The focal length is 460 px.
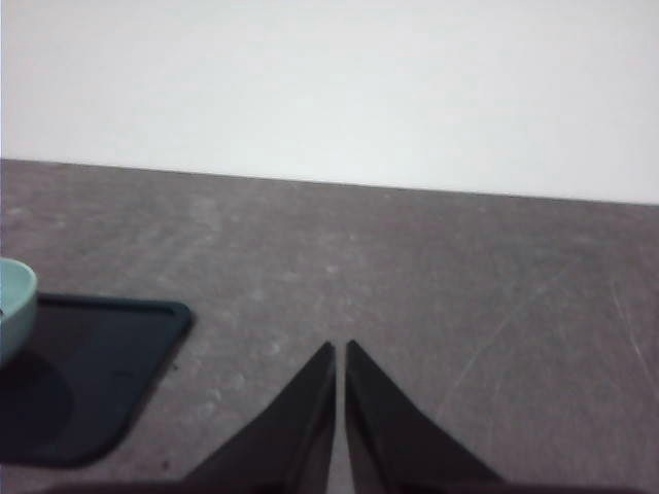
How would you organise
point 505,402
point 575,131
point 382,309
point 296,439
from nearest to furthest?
1. point 296,439
2. point 505,402
3. point 382,309
4. point 575,131

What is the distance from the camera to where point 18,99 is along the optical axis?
27.85 inches

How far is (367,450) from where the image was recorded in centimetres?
8.5

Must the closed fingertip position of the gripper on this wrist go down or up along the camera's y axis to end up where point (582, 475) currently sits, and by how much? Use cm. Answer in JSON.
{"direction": "down", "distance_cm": 10.5}

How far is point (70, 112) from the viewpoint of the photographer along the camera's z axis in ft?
2.324

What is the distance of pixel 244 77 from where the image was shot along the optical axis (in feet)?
2.174

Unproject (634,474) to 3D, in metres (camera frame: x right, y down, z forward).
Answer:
(0.175, 0.135, 0.273)

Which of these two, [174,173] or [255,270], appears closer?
[255,270]

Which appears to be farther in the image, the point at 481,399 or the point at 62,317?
the point at 62,317

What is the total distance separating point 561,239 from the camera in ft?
1.858

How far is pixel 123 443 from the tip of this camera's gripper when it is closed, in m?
0.221

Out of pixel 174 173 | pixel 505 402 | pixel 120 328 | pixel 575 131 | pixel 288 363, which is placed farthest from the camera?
pixel 174 173

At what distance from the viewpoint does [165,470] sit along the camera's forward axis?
0.264 metres

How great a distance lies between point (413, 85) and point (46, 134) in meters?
0.566

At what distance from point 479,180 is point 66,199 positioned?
57.3 centimetres

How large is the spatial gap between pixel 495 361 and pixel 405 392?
8.3 centimetres

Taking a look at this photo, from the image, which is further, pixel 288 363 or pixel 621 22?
pixel 621 22

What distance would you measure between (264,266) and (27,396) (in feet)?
0.747

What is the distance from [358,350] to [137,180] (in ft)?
2.145

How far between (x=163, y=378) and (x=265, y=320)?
0.095 m

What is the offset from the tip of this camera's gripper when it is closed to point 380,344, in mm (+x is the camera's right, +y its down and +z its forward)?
(33, 50, 248)

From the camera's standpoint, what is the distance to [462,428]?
29.9 cm

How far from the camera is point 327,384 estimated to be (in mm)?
97

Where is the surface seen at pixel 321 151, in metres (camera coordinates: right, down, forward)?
(-0.024, -0.141, 0.698)

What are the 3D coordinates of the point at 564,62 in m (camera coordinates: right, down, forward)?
(0.300, -0.242, 0.616)

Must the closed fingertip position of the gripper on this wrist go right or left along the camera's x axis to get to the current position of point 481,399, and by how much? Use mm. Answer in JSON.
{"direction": "right", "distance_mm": 98}

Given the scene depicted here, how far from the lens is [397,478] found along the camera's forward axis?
0.066m
